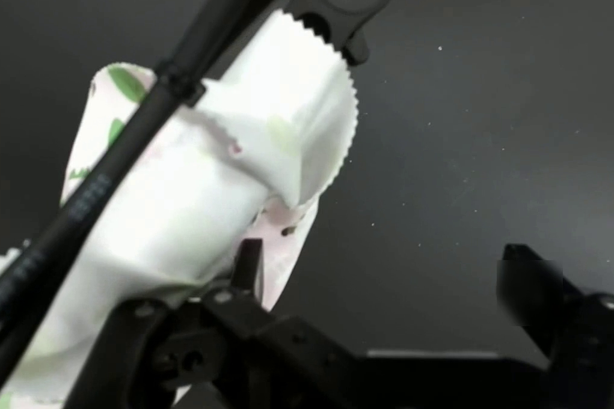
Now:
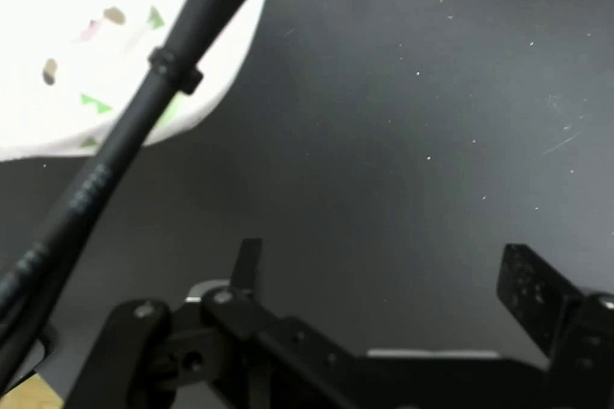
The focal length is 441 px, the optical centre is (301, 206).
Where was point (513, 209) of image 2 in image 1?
[442, 248]
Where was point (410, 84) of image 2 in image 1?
[348, 171]
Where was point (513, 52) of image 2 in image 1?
[419, 132]
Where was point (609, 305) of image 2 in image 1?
on the gripper
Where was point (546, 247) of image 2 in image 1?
[471, 270]
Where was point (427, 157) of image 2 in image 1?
[373, 225]
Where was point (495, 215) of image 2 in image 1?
[431, 256]
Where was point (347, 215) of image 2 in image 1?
[320, 285]
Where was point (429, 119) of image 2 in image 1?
[367, 195]
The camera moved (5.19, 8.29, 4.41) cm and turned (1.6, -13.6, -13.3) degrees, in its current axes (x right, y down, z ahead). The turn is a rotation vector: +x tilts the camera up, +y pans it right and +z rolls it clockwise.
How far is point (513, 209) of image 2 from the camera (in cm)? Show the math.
In image 1: (442, 248)
Lens distortion: small
With the camera's turn undone = (442, 248) rotated by (-1.6, 13.6, 13.3) degrees = (552, 314)
Parallax in y = 314 - 209 = 105 px
Pixels from centre = 314 - 206 = 108 px
Depth = (focal length · move down - pixels from centre · move ahead) / parallax = (441 · 8.29 - 108 · 4.41) / 105 = (3655.89 - 476.28) / 105 = 3179.61 / 105 = 30.3 cm
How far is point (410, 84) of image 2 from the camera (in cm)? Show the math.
In image 1: (348, 171)
Lens distortion: small
With the camera's turn undone = (348, 171) rotated by (-1.6, 13.6, 13.3) degrees = (464, 207)
Parallax in y = 207 - 84 = 123 px
Pixels from centre = 207 - 206 = 1 px
Depth = (focal length · move down - pixels from centre · move ahead) / parallax = (441 · 8.29 - 1 · 4.41) / 123 = (3655.89 - 4.41) / 123 = 3651.48 / 123 = 29.7 cm
